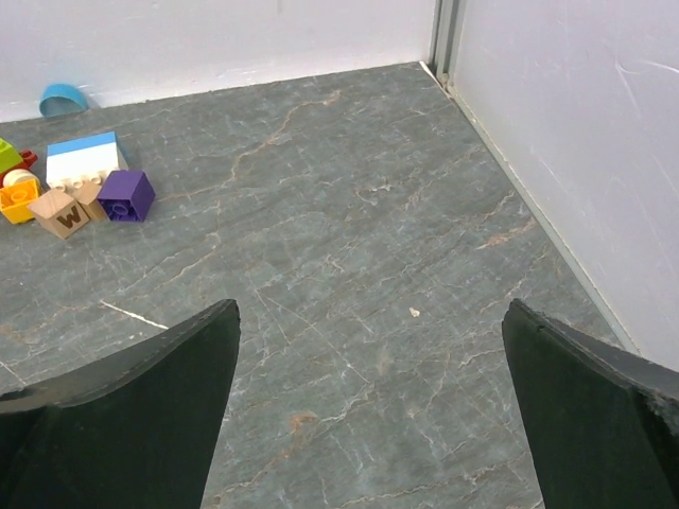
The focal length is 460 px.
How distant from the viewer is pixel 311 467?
0.307 m

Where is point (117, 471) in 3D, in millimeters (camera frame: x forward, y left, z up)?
(82, 38, -37)

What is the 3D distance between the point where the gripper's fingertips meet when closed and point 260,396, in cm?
21.9

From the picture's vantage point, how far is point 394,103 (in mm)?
563

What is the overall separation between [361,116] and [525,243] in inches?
9.88

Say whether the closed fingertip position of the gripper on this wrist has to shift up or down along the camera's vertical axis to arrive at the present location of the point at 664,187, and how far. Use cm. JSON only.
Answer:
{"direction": "up", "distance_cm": 6.9}

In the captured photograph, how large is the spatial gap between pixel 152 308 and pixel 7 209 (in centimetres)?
17.8

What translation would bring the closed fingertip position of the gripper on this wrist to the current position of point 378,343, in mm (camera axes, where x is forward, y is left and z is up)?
(212, -21, -53)

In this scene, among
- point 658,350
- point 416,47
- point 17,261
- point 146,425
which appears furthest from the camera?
point 416,47

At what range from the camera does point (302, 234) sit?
0.435 meters

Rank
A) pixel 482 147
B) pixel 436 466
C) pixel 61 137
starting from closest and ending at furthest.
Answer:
pixel 436 466 < pixel 482 147 < pixel 61 137

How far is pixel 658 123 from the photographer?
0.323 meters

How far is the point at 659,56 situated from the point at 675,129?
0.179 feet

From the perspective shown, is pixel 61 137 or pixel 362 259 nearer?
pixel 362 259

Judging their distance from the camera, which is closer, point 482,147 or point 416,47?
point 482,147

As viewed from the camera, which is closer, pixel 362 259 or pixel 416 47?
pixel 362 259

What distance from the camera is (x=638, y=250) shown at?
36.5 cm

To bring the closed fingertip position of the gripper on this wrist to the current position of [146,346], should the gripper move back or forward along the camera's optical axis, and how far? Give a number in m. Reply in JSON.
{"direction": "back", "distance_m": 0.043}

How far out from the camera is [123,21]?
0.537 metres

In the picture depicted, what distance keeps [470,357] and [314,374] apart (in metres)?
0.121

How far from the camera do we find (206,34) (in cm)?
56.6

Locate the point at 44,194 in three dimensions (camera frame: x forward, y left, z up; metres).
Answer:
(0.438, 0.268, 0.055)

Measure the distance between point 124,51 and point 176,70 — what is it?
59mm

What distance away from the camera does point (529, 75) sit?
465 millimetres

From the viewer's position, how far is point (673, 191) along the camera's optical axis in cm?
32.2

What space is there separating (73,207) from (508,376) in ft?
1.335

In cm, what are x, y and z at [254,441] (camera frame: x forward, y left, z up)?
(31.9, 5.8, -12.9)
